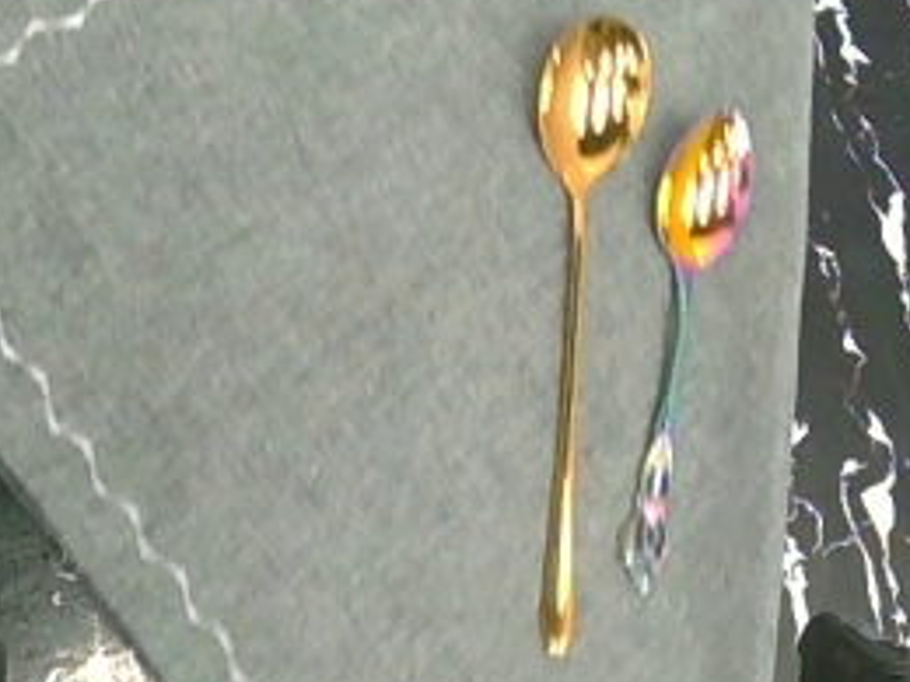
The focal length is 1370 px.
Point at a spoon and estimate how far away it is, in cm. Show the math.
Pixel: (596, 85)
Opposite edges: (548, 651), (600, 20)
Size in pixels = sqrt((600 - 548)^2 + (651 - 20)^2) = 633 px
Actual size ≈ 20.7 cm
Distance from the camera = focal length * actual size / size in pixels = 1370 * 20.7 / 633 = 44.8 cm
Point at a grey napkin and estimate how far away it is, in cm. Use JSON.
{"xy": [197, 197], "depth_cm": 40.8}
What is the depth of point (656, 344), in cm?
47.2
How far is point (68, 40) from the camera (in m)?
0.394
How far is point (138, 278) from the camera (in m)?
0.397
